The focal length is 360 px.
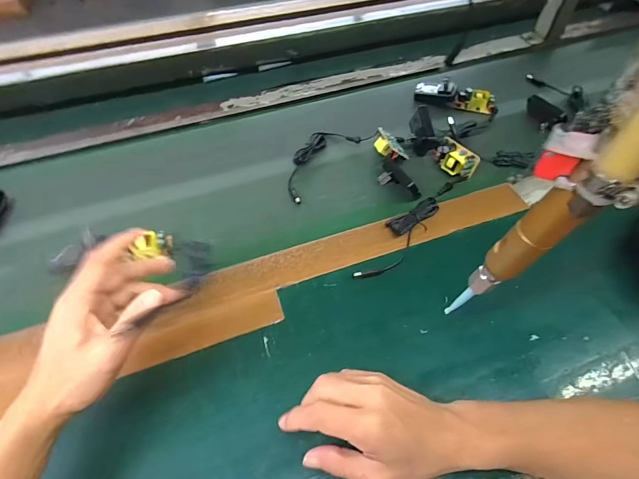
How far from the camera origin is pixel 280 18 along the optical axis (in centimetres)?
70.3

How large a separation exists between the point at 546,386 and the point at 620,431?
8.9cm

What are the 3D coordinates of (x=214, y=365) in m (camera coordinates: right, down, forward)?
(-0.109, 0.131, 0.378)

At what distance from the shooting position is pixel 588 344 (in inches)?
15.12

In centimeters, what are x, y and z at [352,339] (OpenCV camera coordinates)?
(3.5, 10.9, 39.3)

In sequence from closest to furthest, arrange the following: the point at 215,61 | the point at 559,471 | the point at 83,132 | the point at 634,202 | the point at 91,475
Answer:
the point at 634,202, the point at 559,471, the point at 91,475, the point at 83,132, the point at 215,61

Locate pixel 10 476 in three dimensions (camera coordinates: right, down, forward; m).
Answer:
(-0.208, 0.160, 0.246)

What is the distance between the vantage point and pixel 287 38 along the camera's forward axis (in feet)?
2.302

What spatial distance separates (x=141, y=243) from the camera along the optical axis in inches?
17.84

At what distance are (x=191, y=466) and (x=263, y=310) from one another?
0.523 ft

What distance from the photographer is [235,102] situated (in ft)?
2.113

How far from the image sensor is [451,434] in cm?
29.0

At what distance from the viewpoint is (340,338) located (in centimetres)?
39.4

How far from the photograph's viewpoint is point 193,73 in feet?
2.197

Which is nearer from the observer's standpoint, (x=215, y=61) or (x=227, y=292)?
(x=227, y=292)

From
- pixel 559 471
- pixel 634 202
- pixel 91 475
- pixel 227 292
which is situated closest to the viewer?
pixel 634 202

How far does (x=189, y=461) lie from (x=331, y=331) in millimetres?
178

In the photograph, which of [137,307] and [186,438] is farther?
[186,438]

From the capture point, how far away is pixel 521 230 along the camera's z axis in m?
0.231

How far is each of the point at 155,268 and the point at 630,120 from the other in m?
0.360

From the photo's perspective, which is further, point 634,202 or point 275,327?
point 275,327

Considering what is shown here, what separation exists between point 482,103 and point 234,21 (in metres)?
0.486

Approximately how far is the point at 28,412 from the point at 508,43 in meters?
0.907
